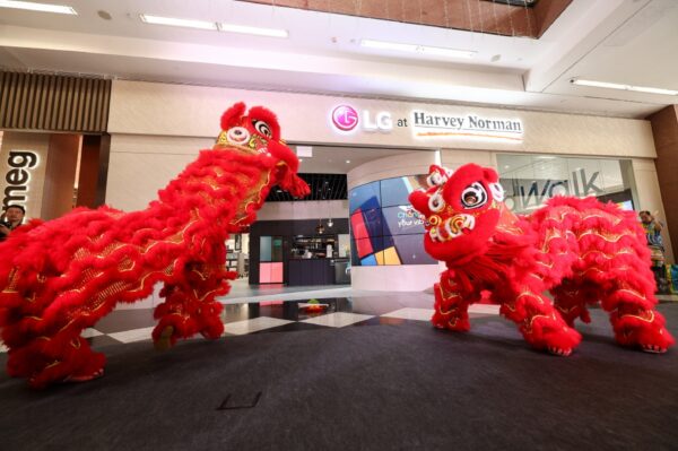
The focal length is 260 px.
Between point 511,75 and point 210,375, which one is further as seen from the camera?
point 511,75

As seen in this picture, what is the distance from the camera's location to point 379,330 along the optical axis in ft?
5.17

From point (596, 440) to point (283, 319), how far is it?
1.88 meters

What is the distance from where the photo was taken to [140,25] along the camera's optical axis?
2.91m

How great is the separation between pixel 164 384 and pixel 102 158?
3684 mm

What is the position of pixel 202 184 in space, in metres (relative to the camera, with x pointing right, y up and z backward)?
(-0.59, 0.18, -1.11)

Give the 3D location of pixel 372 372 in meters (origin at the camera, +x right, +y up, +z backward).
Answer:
(0.12, -0.53, -0.93)

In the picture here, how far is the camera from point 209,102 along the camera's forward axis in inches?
137

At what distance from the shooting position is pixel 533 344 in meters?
1.11

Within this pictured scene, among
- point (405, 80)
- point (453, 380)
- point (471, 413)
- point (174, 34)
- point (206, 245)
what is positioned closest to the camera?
point (471, 413)

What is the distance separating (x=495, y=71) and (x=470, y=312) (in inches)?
148

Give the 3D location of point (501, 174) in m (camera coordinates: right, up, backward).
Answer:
(2.83, 0.89, -4.50)

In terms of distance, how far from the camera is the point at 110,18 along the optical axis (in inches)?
110

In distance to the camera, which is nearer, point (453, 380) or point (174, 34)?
point (453, 380)

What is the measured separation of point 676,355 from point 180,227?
206 centimetres

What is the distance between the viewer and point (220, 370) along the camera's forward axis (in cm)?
100

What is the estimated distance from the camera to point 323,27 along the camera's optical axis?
305 centimetres

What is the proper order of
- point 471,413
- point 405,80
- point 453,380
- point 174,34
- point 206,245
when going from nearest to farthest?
point 471,413 < point 453,380 < point 206,245 < point 174,34 < point 405,80

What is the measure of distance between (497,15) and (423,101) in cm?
128

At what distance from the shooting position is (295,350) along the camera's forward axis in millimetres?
1219

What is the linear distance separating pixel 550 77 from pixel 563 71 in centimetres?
16

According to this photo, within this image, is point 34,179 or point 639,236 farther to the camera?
point 34,179

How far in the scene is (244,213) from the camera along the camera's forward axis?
124 cm
